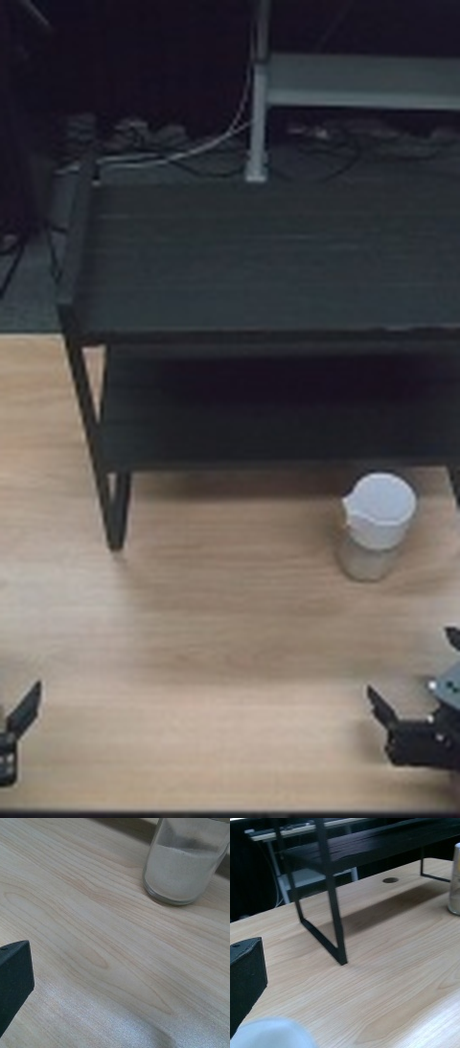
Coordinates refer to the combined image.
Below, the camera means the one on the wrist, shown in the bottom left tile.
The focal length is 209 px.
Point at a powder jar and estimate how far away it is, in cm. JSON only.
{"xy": [187, 860], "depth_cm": 12.1}
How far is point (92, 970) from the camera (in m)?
0.10
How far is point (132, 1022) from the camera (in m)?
0.09
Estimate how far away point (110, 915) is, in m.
0.13
